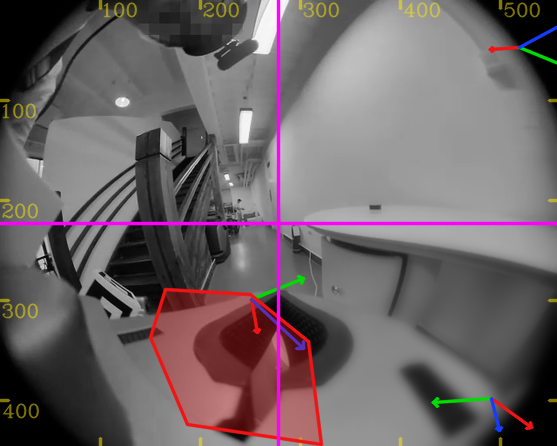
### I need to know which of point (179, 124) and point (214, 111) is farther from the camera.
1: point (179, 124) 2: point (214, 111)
1

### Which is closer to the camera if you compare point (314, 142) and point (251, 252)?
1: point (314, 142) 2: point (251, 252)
1

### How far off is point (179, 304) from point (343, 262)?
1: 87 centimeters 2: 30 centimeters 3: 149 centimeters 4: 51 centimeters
1

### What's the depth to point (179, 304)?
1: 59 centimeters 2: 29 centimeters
1

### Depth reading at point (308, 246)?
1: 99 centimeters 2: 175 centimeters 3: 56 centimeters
2

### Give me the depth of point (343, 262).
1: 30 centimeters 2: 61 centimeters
1

